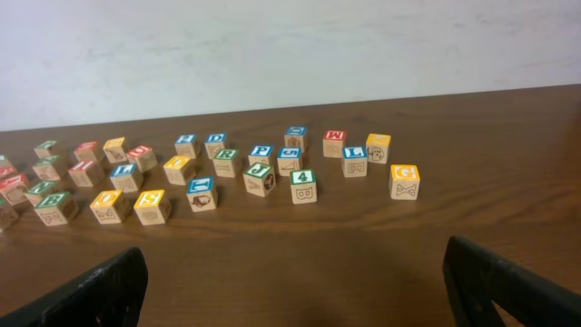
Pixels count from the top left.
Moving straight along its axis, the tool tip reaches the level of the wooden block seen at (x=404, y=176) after 23.2 centimetres.
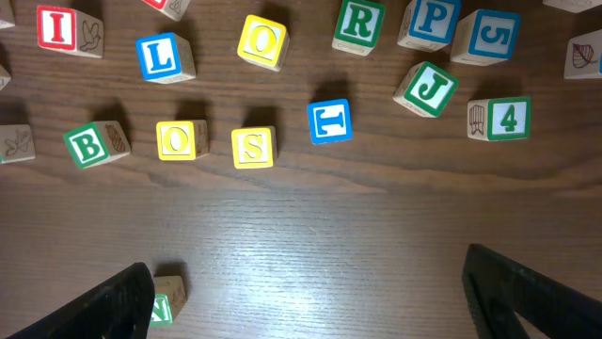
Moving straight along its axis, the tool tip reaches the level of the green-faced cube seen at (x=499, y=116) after 14.3 centimetres.
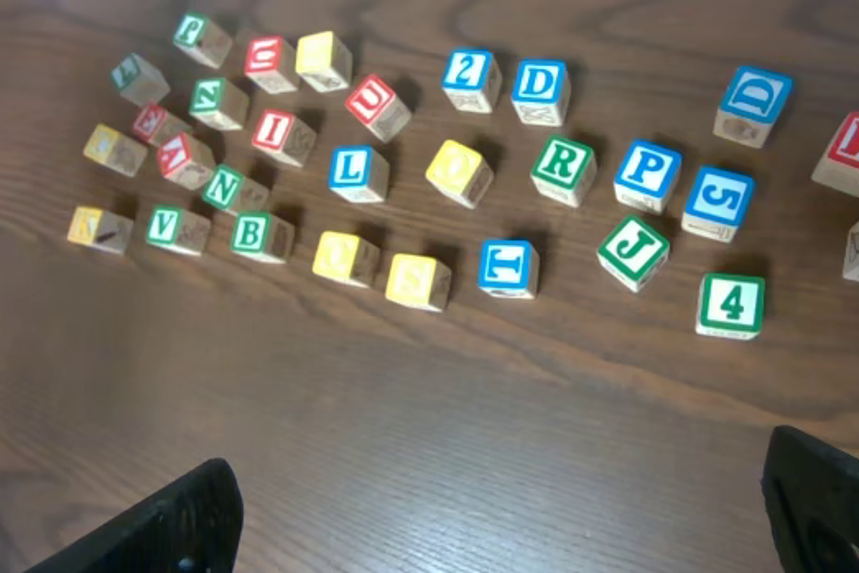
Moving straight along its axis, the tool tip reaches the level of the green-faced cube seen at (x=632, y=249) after 21.5 centimetres.
